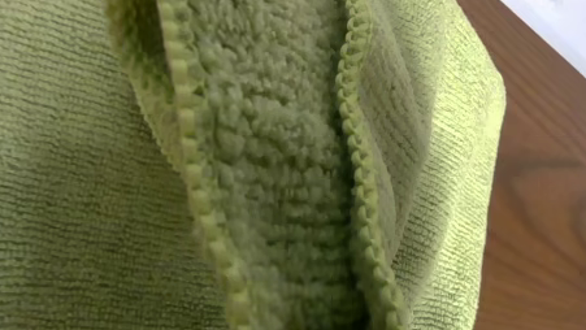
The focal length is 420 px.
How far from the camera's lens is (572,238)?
28.7 cm

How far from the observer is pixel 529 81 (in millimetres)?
264

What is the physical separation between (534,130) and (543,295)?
0.366 feet

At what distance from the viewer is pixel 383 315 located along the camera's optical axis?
70mm

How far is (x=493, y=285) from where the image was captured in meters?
0.24

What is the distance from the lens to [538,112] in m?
0.27

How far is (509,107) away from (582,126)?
0.306 ft

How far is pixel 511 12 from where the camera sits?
25.6cm

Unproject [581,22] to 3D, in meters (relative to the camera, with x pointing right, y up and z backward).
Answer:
(0.213, 0.105, -0.290)

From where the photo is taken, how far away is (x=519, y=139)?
25.7 cm

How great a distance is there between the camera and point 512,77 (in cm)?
25.5

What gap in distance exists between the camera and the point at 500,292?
0.25m

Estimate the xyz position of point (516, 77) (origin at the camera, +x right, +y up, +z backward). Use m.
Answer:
(0.143, 0.056, -0.257)

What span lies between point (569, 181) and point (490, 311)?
0.12m

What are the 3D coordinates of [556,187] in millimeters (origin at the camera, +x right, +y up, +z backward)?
(185, -16, -278)
